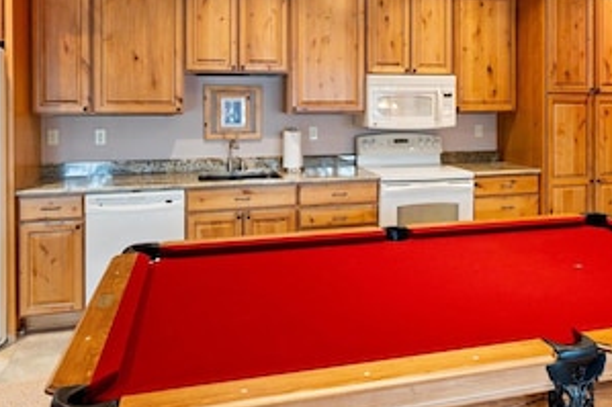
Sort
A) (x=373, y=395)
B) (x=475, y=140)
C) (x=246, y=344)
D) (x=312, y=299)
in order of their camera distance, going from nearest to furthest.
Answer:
(x=373, y=395) < (x=246, y=344) < (x=312, y=299) < (x=475, y=140)

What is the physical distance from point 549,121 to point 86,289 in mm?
3383

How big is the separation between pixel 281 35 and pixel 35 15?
1571mm

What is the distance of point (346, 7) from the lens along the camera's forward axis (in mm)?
3868

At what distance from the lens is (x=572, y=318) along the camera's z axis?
1.49m

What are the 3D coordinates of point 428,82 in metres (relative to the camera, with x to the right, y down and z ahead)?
(0.94, -0.93, 4.05)

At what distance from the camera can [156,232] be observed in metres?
3.60

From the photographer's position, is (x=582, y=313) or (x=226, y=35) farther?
(x=226, y=35)

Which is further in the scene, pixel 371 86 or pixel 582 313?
pixel 371 86

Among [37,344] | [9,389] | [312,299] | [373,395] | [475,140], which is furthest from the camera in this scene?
[475,140]

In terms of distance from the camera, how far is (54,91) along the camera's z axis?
3.62 meters

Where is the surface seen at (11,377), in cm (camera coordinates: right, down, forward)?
(-148, 84, 311)

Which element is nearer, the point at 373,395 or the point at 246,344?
the point at 373,395

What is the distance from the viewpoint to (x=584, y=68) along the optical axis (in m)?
3.97

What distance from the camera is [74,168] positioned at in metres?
3.99

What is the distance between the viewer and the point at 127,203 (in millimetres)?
3549

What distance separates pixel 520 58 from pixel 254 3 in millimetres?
2160

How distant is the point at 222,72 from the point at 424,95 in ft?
4.96

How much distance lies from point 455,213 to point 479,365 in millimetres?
2788

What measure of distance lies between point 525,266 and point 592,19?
2952mm

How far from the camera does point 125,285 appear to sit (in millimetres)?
1783

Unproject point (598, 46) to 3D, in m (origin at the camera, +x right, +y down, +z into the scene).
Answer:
(2.27, -1.22, 3.96)

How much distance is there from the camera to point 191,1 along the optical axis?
3.66m
